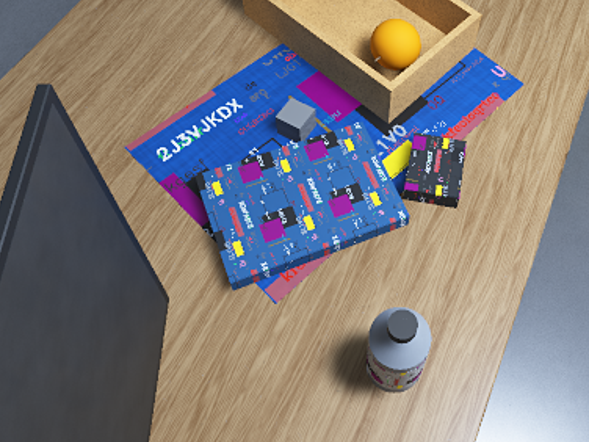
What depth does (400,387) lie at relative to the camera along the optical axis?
769mm

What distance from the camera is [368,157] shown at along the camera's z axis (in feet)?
2.959

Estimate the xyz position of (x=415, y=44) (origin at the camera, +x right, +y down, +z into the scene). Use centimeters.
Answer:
(17.0, -25.0, 94.1)

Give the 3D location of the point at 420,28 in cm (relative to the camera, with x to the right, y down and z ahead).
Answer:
(19.4, -29.9, 102.9)

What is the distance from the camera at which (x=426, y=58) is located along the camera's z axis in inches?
35.79

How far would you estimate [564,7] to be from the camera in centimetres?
104.1

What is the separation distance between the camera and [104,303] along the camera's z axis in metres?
0.562

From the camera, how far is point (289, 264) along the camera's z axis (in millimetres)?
849

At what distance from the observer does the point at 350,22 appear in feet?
3.416

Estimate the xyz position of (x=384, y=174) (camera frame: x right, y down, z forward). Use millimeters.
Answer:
(117, -61, 888)

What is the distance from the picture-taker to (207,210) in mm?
881

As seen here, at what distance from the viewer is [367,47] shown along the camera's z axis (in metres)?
1.016
